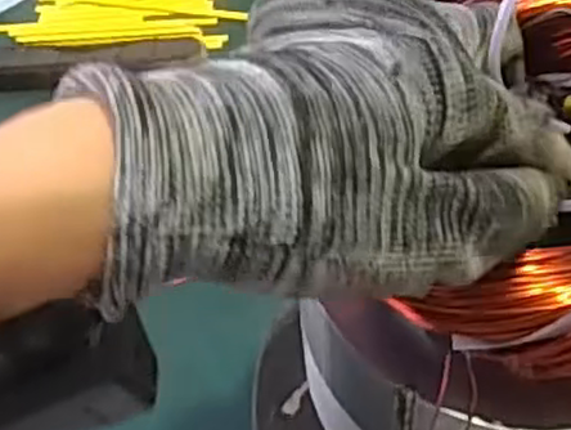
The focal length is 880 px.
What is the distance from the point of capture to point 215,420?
0.419 metres

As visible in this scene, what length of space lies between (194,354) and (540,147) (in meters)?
0.245

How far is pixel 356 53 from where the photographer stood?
0.662 ft

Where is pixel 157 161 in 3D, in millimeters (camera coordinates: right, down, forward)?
(-24, -10, 169)

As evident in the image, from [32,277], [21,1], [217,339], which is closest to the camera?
[32,277]

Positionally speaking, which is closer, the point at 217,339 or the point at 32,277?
the point at 32,277

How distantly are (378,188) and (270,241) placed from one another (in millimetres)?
26

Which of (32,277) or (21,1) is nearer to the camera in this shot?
(32,277)

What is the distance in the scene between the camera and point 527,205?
212mm

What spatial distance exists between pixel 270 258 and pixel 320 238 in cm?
1.1

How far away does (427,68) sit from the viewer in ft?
0.663

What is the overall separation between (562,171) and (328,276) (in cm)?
8.8

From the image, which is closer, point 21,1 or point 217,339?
point 217,339

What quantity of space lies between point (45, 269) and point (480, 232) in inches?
3.72

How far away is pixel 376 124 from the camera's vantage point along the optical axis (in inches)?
7.49

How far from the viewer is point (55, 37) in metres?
0.538

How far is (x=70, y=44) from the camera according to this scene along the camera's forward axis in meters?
0.529

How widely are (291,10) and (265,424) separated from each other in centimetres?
21.9

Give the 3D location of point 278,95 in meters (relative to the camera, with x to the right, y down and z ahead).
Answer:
(-0.001, -0.025, 0.186)

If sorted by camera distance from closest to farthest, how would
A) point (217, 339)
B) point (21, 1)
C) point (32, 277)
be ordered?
1. point (32, 277)
2. point (217, 339)
3. point (21, 1)

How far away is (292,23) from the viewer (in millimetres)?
242

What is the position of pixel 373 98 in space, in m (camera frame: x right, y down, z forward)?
(0.019, -0.026, 0.192)

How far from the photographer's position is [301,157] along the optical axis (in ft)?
0.594
